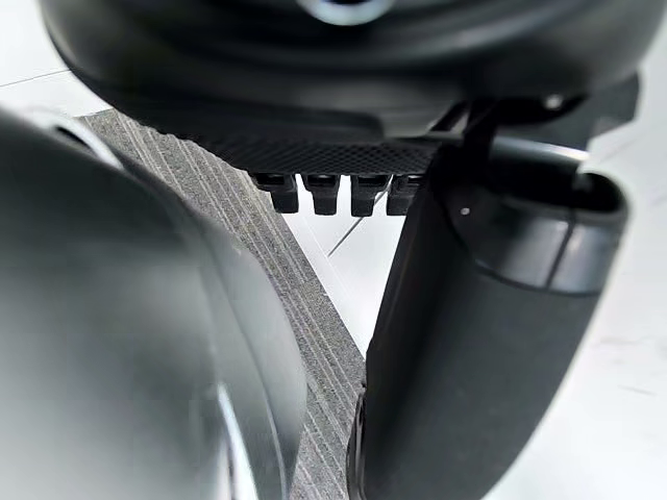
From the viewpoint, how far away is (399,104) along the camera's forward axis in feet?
0.152

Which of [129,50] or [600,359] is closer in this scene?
[129,50]

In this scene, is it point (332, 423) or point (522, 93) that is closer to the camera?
point (522, 93)

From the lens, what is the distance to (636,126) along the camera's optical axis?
0.422ft

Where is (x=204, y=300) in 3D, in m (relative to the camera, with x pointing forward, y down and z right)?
(0.077, 0.009, -0.035)

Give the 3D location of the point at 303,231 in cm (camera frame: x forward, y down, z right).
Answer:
(53.5, -5.8, -7.6)

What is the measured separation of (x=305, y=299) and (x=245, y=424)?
19.51 inches

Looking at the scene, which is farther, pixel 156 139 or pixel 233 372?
pixel 156 139

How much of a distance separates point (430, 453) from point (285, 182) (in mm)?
98

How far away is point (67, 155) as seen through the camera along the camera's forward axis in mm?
84

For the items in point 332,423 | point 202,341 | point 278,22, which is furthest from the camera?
point 332,423

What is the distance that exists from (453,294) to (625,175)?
15.5 cm

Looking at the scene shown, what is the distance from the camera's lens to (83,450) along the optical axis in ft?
0.123

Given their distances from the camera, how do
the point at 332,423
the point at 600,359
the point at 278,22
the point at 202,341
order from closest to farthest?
the point at 278,22
the point at 202,341
the point at 600,359
the point at 332,423

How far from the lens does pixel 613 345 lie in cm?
17.9

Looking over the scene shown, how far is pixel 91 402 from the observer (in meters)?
0.039

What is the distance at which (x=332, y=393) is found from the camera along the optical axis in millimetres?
537

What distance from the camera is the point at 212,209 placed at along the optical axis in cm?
55.4

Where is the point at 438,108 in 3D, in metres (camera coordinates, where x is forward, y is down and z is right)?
(0.047, -0.024, 0.014)

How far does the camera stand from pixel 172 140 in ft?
1.842

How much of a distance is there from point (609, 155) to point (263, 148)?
0.156m

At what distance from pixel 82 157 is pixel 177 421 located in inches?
3.28

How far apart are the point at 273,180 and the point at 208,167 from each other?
1.736ft
